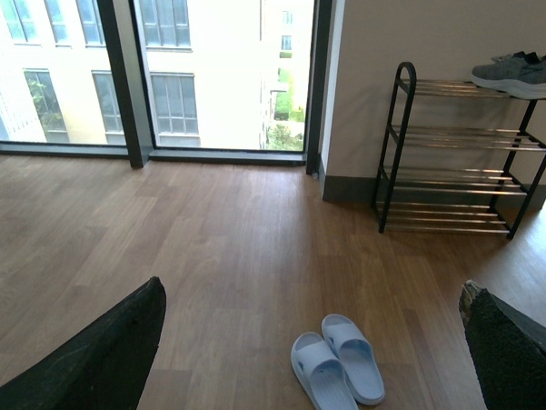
- How far is the grey sneakers seen at (522, 73) from where the picture was taken?
1: 1.57 m
2: 0.90 m
3: 2.72 m
4: 4.73 m
- 2
- Which is farther away in this picture, point (324, 237) or point (282, 195)?
1: point (282, 195)
2: point (324, 237)
- 1
- Could you estimate how far point (22, 215) is from the camera?
1: 2.09 m
2: 1.28 m
- 2
- Distance from camera to point (515, 143): does it exceed 2 m?
1: No
2: Yes
- 1
- Which one is more distant from the lens: point (515, 168) or point (46, 133)?
1: point (46, 133)
2: point (515, 168)
- 1
- In this picture, how far from the camera is point (268, 186)?
1: 0.50 m
2: 0.72 m
3: 1.04 m
4: 1.49 m
- 4
